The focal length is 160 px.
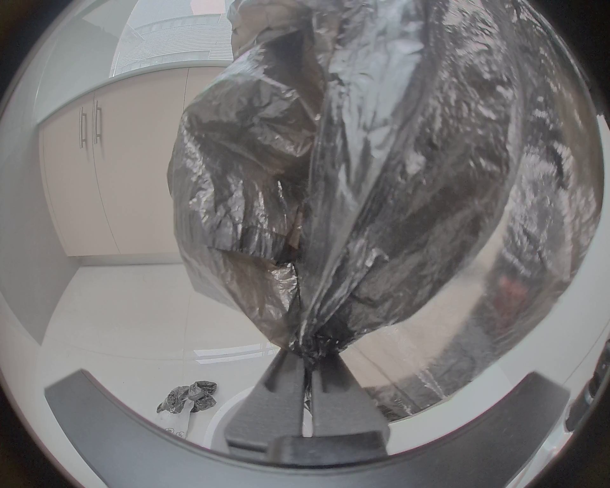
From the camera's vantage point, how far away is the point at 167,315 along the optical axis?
0.46 metres

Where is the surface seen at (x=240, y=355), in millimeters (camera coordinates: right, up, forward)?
(-201, -344, 429)

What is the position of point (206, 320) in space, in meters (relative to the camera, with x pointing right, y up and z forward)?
(-0.351, -0.268, 0.494)

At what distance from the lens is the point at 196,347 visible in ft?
1.34

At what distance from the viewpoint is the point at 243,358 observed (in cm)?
42.5

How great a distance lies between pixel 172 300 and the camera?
514mm

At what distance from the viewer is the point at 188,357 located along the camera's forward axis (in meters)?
0.37

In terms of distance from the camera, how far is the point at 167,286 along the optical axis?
55.6 cm

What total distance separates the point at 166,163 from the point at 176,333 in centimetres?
56.6

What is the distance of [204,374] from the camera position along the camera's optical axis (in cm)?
34.9

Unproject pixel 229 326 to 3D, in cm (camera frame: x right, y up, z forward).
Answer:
(-26.3, -28.3, 50.2)

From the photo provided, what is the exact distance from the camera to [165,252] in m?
0.57

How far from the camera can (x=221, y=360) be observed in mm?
399

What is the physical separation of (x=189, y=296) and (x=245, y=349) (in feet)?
1.03
